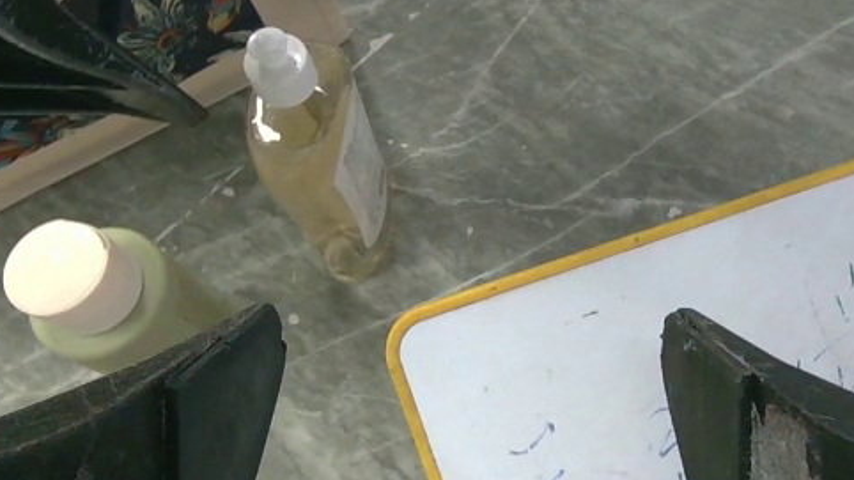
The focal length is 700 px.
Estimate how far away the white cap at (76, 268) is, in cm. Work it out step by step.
Real span ≈ 4.5 cm
Edge pixels: (54, 323), (93, 228)
Span in the image = √((93 − 54)² + (323 − 228)²) = 103 px
Distance = focal length × real span / span in the image = 700 × 4.5 / 103 = 30.6 cm
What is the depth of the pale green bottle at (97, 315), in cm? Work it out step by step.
Real span ≈ 6.6 cm
Edge pixels: (67, 357), (151, 243)
Span in the image = √((151 − 67)² + (357 − 243)²) = 142 px
Distance = focal length × real span / span in the image = 700 × 6.6 / 142 = 32.5 cm
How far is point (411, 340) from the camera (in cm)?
31.2
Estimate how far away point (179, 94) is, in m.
0.248
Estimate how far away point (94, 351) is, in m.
0.331
